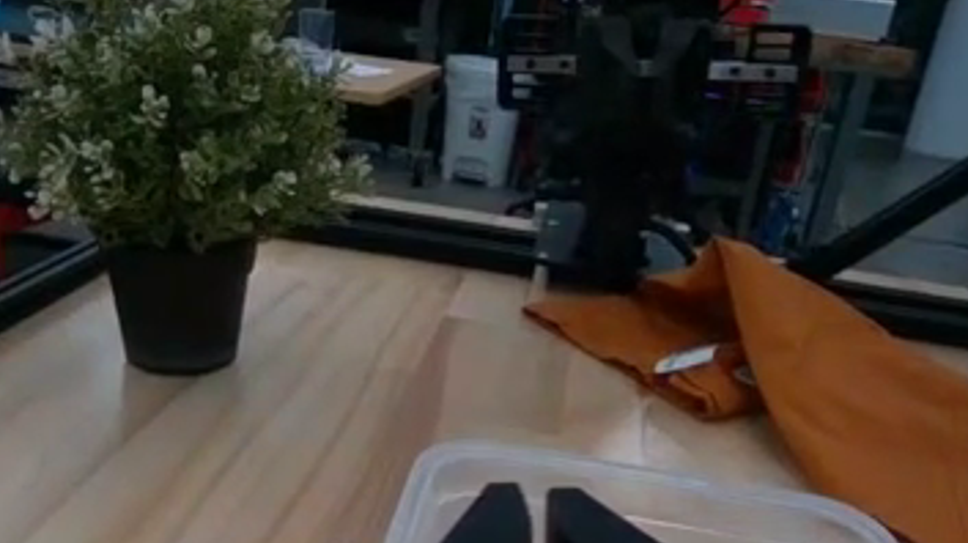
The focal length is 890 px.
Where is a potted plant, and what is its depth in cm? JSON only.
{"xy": [165, 138], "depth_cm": 41.2}
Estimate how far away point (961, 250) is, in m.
4.084
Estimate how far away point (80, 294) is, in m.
0.613
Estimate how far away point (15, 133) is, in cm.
42.6
